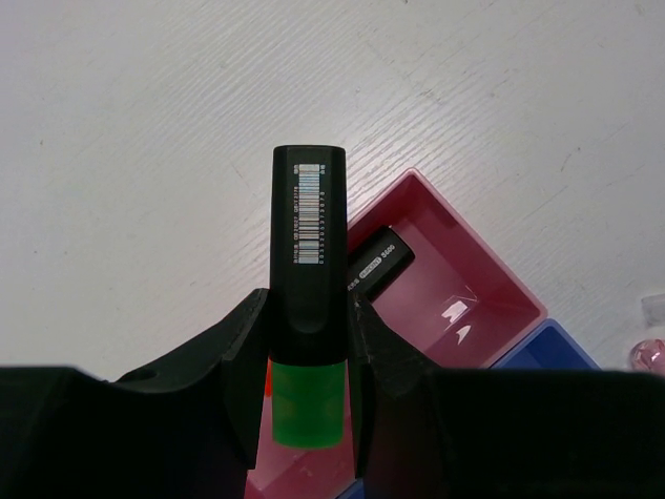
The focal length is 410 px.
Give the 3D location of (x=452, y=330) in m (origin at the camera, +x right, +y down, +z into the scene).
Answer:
(0.063, 0.042, 0.216)

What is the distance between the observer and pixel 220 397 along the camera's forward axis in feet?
0.258

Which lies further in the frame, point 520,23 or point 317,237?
point 520,23

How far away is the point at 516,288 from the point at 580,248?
0.094 meters

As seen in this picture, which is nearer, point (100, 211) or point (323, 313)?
point (323, 313)

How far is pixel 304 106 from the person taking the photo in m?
0.236

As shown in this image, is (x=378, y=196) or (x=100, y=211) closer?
(x=378, y=196)

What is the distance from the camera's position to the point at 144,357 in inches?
9.11

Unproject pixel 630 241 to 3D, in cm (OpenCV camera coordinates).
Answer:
(15.7, -0.4, 21.8)

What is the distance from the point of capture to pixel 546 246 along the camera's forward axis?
221mm

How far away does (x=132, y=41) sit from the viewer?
0.806 feet

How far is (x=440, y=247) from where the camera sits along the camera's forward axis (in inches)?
8.20

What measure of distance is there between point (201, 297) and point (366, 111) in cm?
14.0

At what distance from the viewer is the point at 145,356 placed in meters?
0.231

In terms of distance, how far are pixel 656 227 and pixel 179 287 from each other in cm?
26.0

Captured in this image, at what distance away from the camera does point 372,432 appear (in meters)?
0.074

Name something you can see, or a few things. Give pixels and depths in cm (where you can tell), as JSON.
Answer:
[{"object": "blue box", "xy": [547, 350], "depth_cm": 17.0}, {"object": "bright pink box", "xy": [474, 273]}]

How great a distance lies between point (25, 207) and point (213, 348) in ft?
0.737
